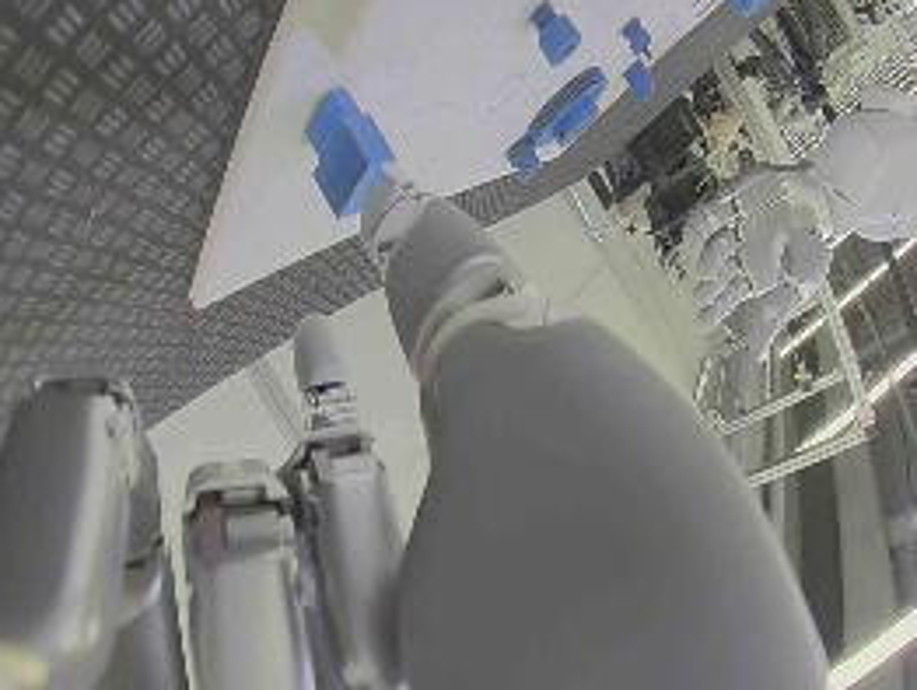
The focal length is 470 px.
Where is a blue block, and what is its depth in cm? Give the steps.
Location: (348, 148)
Opposite edges: (316, 175), (372, 127)
Size in the image = √((372 - 316)² + (175 - 127)²) = 74 px
Actual size ≈ 2.0 cm
Depth = focal length · actual size / size in the image = 470 · 2.0 / 74 = 12.7 cm
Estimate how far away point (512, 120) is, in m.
0.253
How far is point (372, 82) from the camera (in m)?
0.126
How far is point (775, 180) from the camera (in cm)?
31.9
